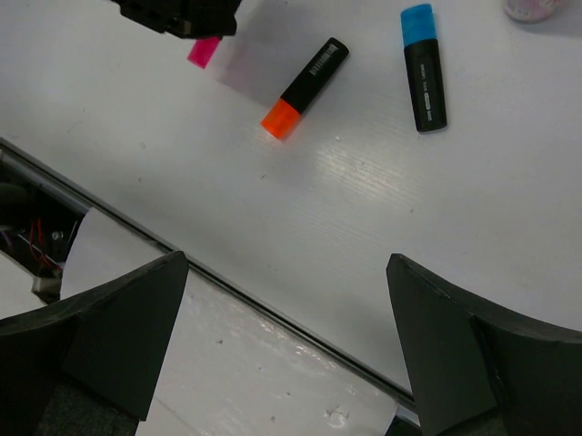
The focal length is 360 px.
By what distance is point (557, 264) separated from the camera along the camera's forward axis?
0.849ft

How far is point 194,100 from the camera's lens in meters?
0.393

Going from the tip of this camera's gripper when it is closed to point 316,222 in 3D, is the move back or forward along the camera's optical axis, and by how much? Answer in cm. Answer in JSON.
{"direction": "forward", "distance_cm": 18.1}

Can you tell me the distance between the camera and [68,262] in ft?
1.442

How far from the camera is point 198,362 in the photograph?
36.2 centimetres

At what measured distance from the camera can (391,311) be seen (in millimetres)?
300

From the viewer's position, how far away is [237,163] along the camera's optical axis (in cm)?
36.6

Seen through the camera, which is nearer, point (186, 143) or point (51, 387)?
point (51, 387)

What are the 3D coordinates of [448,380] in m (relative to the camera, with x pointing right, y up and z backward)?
(0.037, -0.041, -0.087)

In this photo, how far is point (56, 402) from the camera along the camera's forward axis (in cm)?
7.3

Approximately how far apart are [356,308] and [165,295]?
0.699 feet

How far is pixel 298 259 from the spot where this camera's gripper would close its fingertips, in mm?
187

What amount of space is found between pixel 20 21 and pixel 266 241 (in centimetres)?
51.9

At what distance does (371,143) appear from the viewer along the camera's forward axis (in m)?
0.316

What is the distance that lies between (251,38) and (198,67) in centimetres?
6.9

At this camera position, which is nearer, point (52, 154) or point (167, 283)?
point (167, 283)

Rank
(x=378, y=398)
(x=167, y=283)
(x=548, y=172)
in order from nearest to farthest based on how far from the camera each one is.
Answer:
1. (x=167, y=283)
2. (x=548, y=172)
3. (x=378, y=398)

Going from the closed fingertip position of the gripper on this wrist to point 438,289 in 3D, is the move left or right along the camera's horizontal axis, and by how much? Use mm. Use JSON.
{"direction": "right", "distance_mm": 45}

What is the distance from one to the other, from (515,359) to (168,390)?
1.298ft

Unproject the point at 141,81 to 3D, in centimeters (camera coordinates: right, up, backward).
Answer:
(-18.9, 16.1, -42.4)

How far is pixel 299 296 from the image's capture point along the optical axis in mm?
331

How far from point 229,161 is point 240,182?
2.6 cm

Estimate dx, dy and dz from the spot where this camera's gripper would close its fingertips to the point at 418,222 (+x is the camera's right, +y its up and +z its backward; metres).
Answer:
(0.105, 0.013, -0.148)

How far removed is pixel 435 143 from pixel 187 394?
0.342 meters

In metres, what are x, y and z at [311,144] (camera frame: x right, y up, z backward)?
(0.012, 0.067, -0.338)

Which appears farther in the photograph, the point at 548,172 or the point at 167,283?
the point at 548,172

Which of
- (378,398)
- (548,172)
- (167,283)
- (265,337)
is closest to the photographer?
(167,283)
